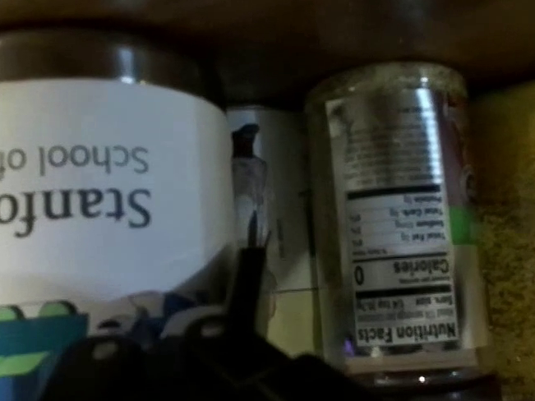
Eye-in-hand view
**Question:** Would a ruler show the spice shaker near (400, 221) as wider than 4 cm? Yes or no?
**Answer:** yes

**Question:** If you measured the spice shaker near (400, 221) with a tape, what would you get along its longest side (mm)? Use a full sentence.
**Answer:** The physical length of the spice shaker near (400, 221) comes to roughly 96 mm.

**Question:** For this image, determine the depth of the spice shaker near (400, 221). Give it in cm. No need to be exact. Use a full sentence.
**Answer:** The spice shaker near (400, 221) lies at roughly 18 cm from the camera.

